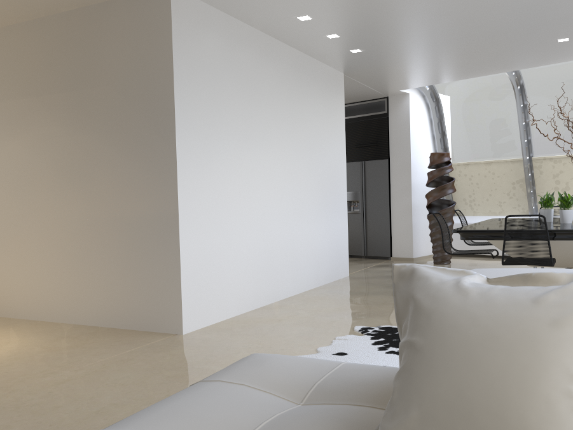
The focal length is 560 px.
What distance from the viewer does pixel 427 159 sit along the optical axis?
10131 mm

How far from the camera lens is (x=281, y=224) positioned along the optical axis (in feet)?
20.7

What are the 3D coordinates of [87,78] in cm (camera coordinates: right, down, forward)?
(-180, -123, 515)

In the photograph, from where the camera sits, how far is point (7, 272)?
575 centimetres

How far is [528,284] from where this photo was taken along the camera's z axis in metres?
1.20

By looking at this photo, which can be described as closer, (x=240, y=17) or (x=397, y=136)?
(x=240, y=17)

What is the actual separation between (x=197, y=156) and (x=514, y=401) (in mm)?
4246

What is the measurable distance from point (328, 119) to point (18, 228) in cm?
399

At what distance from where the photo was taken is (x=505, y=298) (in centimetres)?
112

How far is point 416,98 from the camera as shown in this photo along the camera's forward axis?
9869 millimetres

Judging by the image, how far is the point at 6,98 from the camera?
5.67 metres

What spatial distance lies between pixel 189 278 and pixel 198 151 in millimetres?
1114

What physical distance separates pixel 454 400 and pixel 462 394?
0.06 feet

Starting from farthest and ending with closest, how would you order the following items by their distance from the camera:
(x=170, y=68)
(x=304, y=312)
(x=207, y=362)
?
(x=304, y=312)
(x=170, y=68)
(x=207, y=362)

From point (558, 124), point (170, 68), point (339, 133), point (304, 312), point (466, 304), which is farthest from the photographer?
point (558, 124)

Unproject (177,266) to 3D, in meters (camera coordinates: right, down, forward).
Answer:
(-0.92, 0.44, 4.75)

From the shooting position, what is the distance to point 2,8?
5.14m

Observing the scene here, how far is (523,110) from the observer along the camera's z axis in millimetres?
9339

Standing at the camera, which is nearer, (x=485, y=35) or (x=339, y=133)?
(x=485, y=35)

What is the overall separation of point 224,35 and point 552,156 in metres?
6.35

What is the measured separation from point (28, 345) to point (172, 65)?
2554 millimetres

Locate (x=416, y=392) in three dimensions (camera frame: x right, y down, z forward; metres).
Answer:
(0.26, 0.35, 1.11)
